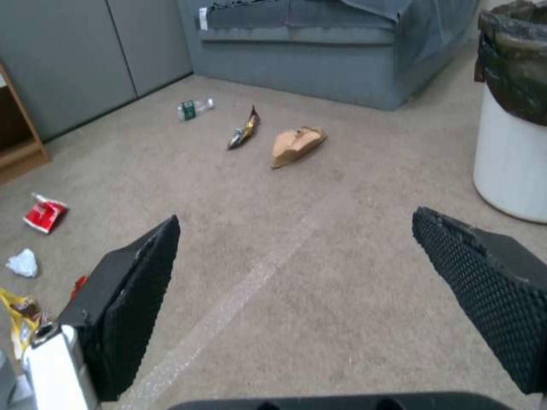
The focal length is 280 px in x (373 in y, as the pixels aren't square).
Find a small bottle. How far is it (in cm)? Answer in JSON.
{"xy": [188, 110], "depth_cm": 121.1}
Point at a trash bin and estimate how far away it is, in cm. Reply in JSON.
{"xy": [510, 175], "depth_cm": 51.3}
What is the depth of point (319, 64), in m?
1.071
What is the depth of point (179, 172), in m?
0.907
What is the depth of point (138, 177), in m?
0.942
